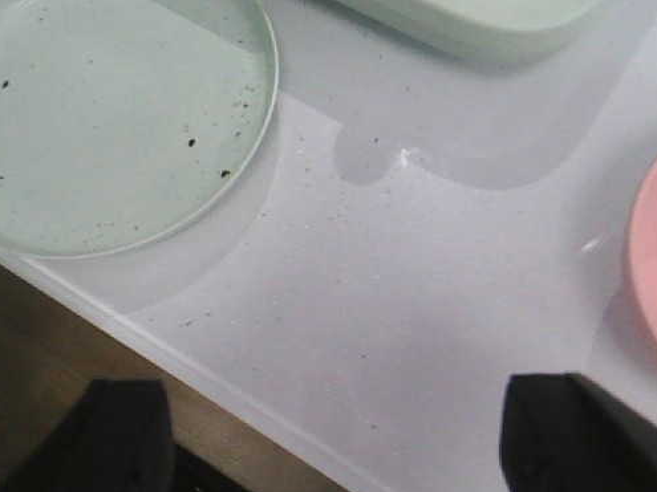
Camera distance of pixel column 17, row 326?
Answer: 112.0 centimeters.
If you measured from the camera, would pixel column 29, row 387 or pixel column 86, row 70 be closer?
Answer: It looks like pixel column 86, row 70 is nearer.
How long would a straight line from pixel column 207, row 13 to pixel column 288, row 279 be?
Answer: It's about 15.5 centimeters.
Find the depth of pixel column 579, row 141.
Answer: 31.3 centimeters.
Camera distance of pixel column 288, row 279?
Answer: Close to 29.8 centimeters.
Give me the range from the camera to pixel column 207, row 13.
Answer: Depth: 34.9 centimeters.
